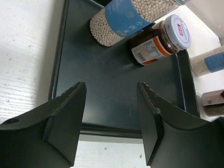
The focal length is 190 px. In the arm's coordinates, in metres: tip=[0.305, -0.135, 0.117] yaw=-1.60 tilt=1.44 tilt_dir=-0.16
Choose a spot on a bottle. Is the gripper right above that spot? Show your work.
Bottle: pixel (134, 9)
Going straight down, the gripper lands at: (49, 112)
Offset right in the image ≈ 0.047 m
Offset up in the image ≈ 0.123 m
Image right, in the arm's axes = (cos(yaw), sin(yaw)) = (cos(-1.60), sin(-1.60)) = (-0.029, -1.000)
Image up, in the arm's axes = (-sin(yaw), cos(yaw)) = (1.000, -0.029)
Move = offset right * image right + offset up * image up = 0.047 * (-0.029, -1.000) + 0.123 * (1.000, -0.029) = (0.122, -0.051) m
New position = tip + move = (0.305, -0.135) + (0.122, -0.051) = (0.427, -0.186) m
Length of the move = sqrt(0.122^2 + (-0.051)^2) = 0.132 m
Lined up (within 0.02 m)? 0.132 >= 0.02, so no
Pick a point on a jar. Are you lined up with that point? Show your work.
Jar: pixel (159, 45)
Going straight down, the gripper lands at: (49, 112)
Offset right in the image ≈ 0.137 m
Offset up in the image ≈ 0.123 m
Image right, in the arm's axes = (cos(yaw), sin(yaw)) = (cos(-1.60), sin(-1.60)) = (-0.029, -1.000)
Image up, in the arm's axes = (-sin(yaw), cos(yaw)) = (1.000, -0.029)
Move = offset right * image right + offset up * image up = 0.137 * (-0.029, -1.000) + 0.123 * (1.000, -0.029) = (0.119, -0.141) m
New position = tip + move = (0.305, -0.135) + (0.119, -0.141) = (0.424, -0.276) m
Length of the move = sqrt(0.119^2 + (-0.141)^2) = 0.185 m
Lined up (within 0.02 m)? 0.185 >= 0.02, so no
